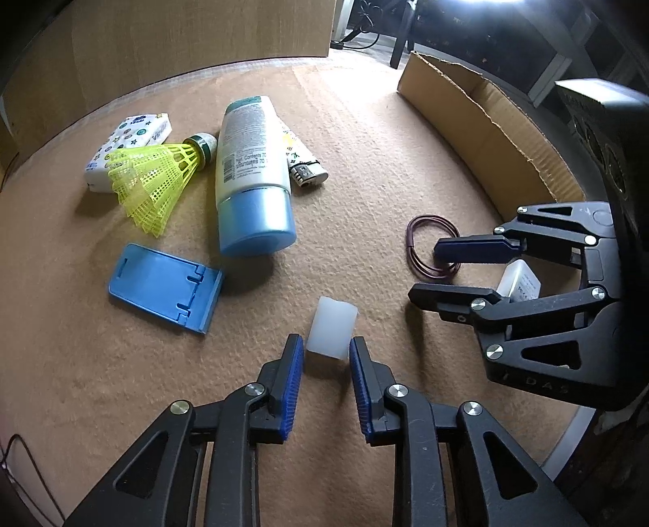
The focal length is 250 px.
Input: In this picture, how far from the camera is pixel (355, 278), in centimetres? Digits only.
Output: 15.1
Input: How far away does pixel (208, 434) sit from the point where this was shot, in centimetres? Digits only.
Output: 5.9
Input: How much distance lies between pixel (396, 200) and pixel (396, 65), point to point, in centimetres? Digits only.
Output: 32.9
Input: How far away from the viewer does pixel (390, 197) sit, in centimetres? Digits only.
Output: 17.9
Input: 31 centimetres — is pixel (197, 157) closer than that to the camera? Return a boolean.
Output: True
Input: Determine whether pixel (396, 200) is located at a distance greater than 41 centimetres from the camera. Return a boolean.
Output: False
